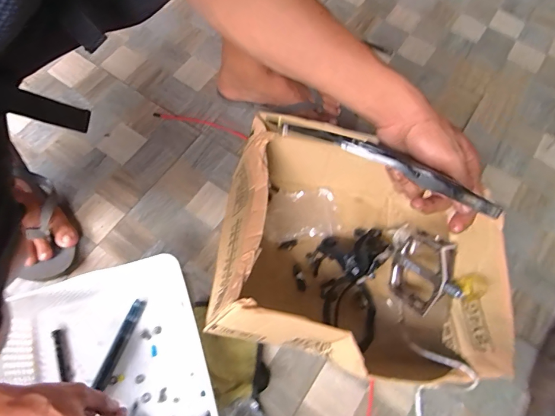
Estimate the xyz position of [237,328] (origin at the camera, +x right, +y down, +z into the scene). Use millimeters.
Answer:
(-50, 149, 462)

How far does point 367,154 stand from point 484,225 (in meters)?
0.300

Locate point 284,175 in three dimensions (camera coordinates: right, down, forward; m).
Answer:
(0.012, -0.055, 0.632)

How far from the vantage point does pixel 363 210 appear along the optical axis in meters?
0.644

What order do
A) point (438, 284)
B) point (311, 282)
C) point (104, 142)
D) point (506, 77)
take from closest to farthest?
1. point (438, 284)
2. point (311, 282)
3. point (104, 142)
4. point (506, 77)

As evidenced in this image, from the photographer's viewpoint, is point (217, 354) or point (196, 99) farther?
point (196, 99)

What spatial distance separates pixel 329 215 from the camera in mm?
626

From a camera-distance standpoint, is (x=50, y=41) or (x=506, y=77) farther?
(x=506, y=77)

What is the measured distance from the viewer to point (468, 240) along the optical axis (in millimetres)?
533

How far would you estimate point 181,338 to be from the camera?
554mm

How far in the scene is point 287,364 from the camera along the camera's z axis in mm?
546

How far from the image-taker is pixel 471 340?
47.6cm

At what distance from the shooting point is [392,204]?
643 millimetres

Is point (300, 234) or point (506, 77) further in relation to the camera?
point (506, 77)

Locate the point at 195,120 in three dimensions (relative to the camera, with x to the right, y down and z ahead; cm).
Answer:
(-15.5, -16.5, 70.3)

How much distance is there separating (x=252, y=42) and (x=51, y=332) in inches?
19.29

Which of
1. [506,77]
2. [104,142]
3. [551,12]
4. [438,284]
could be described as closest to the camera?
[438,284]

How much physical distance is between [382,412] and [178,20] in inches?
32.01

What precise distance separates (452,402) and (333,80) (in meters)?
0.480

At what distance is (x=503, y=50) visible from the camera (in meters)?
0.817

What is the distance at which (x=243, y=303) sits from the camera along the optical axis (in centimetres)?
40.9

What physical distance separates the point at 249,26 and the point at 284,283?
36.9 cm

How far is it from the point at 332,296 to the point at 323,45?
364 mm
